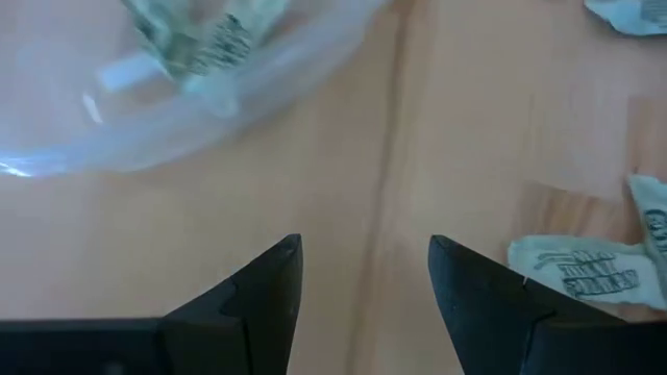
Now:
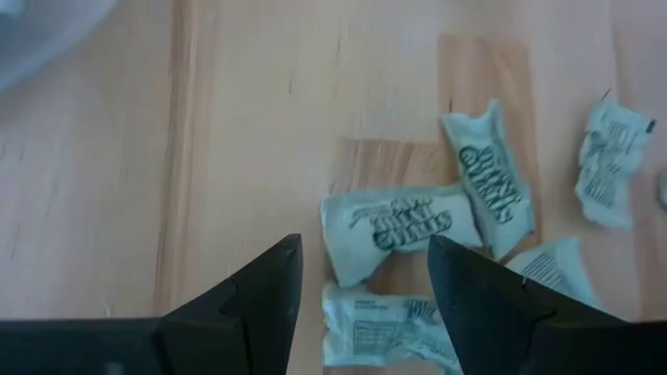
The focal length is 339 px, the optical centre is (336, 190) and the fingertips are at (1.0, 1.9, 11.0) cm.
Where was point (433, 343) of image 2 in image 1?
out of view
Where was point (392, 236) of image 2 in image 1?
[580, 285]
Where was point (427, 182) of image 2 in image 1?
[609, 238]
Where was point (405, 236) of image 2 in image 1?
[592, 287]
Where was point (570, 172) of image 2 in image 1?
out of view
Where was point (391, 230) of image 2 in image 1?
[578, 279]
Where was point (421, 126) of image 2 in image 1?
[605, 183]
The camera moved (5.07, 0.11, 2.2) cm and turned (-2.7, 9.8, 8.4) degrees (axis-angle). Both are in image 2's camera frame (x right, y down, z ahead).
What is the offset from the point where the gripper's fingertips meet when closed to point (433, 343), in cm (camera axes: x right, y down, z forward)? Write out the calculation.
Match in image 1: out of view, so can't triangulate
Depth ~ 11.1 cm
Right of the camera = (x - centre x) * depth / focal length = (433 - 336) * 11.1 / 339 = 3.2 cm
Down from the camera = (y - centre y) * depth / focal length = (343 - 190) * 11.1 / 339 = 5.0 cm
Offset = (right, down, depth) - fingertips = (3.2, 5.0, 11.1) - (1.0, 1.9, 11.0) = (2.2, 3.1, 0.1) cm
Is that point where the fingertips would close? no
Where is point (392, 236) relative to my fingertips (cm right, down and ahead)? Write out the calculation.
Match in image 1: (580, 285)
Lens distortion: small
With the camera's turn undone = (580, 285) rotated by (2.7, -9.8, -8.4) degrees = (508, 231)
Disparity in x = 508 - 392 = 116 px
Pixels from centre = 508 - 336 = 172 px
Depth = (focal length * move right - pixels from centre * move ahead) / disparity = (339 * 5.07 - 172 * 2.2) / 116 = (1718.73 - 378.4) / 116 = 1340.33 / 116 = 11.6 cm
Right of the camera = (x - centre x) * depth / focal length = (392 - 336) * 11.6 / 339 = 1.9 cm
Down from the camera = (y - centre y) * depth / focal length = (236 - 190) * 11.6 / 339 = 1.6 cm
Offset = (right, down, depth) - fingertips = (1.9, 1.6, 11.6) - (1.0, 1.9, 11.0) = (0.9, -0.3, 0.6) cm
Is that point where the fingertips would close? maybe
